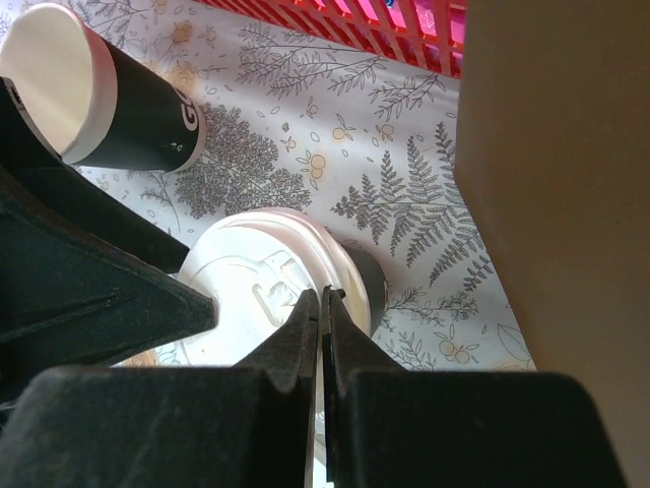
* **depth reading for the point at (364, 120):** 267 mm
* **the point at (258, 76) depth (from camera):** 296 mm
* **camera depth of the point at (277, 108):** 290 mm
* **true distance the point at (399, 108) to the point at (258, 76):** 111 mm
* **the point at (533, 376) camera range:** 34 mm
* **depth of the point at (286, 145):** 287 mm
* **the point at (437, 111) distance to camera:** 250 mm
